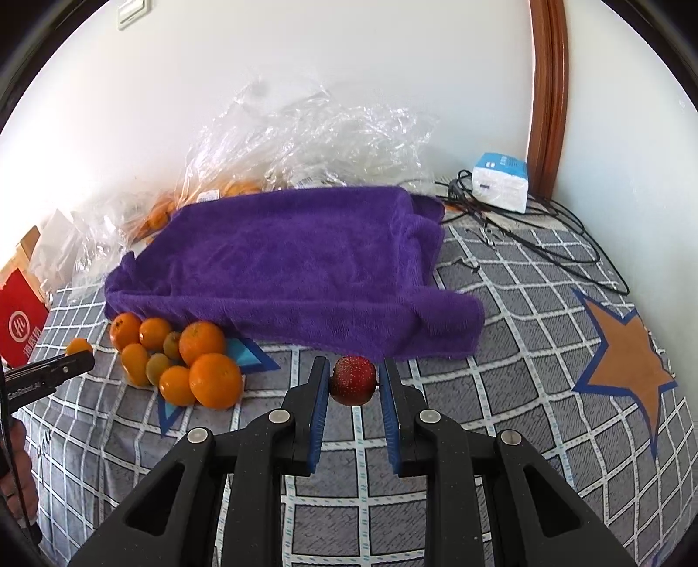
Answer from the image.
depth check: the spot at pixel (x=144, y=352) beyond the spot at pixel (x=381, y=122)? (Y/N)
N.
depth check: the spot at pixel (x=278, y=290) beyond the spot at pixel (x=254, y=182)? (Y/N)
N.
depth check: the spot at pixel (x=269, y=217) beyond the spot at pixel (x=332, y=319)? (Y/N)
Y.
Between the spot at pixel (x=254, y=182) and the spot at pixel (x=332, y=319), how far is it?
About 33.2 centimetres.
Could you estimate how far the spot at pixel (x=207, y=159) is from the camera?
About 37.7 centimetres.
